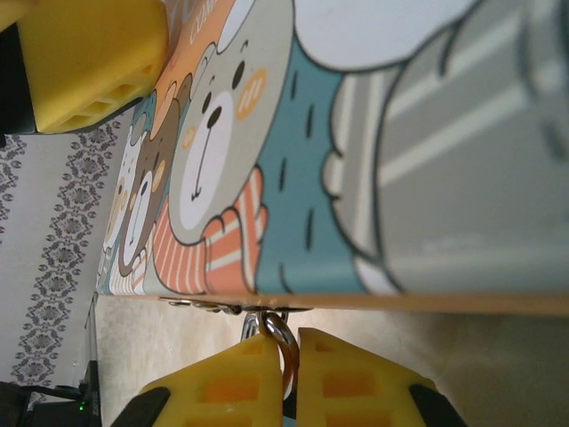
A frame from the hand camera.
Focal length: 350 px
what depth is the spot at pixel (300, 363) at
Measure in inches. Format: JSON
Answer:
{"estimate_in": 2.9}
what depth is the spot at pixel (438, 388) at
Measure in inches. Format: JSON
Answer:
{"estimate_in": 3.5}
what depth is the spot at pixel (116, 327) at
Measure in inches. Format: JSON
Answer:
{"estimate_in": 17.6}
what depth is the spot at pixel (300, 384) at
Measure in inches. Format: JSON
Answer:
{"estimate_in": 2.5}
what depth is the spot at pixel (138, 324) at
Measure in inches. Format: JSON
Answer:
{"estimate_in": 14.2}
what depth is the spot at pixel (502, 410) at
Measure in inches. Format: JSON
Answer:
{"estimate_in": 3.0}
